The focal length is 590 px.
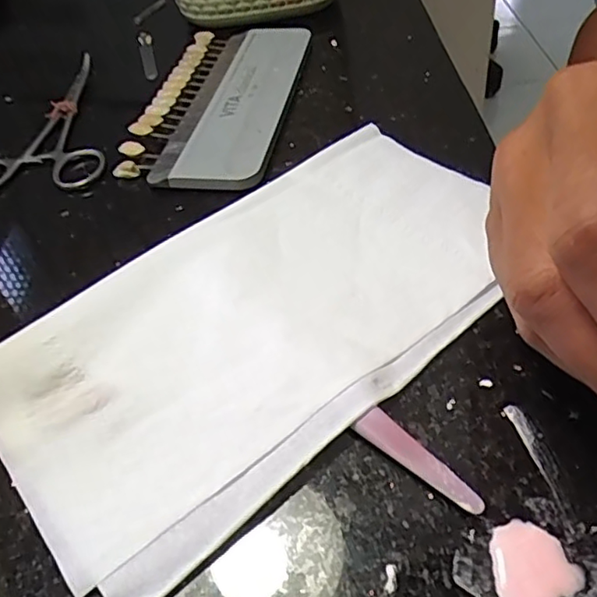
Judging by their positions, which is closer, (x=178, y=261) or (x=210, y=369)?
(x=210, y=369)

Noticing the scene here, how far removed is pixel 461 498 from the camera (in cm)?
14.3

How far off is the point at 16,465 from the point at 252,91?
0.677 feet

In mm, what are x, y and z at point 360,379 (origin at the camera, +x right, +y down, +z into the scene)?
(18, 23, 169)

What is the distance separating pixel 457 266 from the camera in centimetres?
20.1

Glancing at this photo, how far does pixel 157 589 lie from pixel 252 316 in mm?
85

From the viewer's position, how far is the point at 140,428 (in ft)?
0.551

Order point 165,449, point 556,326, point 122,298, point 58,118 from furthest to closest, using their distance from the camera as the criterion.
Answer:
point 58,118 → point 122,298 → point 165,449 → point 556,326

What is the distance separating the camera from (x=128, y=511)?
15.1 cm

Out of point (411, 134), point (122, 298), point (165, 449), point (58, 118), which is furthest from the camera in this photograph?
point (58, 118)

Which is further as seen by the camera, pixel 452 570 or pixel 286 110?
pixel 286 110

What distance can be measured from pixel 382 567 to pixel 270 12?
0.326 meters

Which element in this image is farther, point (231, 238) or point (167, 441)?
point (231, 238)

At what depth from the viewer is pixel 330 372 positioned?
0.568 ft

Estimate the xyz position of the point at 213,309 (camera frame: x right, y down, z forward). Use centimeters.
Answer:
(-2.8, 0.3, 19.7)

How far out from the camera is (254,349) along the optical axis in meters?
0.184

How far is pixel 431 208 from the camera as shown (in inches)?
8.80

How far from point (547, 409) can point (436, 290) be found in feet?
0.170

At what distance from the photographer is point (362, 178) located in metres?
0.243

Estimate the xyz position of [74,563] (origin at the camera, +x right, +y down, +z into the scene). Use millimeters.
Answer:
(-54, 64, 143)

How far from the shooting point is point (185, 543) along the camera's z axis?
0.144 meters

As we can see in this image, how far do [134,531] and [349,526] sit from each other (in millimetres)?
53

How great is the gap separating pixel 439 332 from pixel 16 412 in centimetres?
12.9
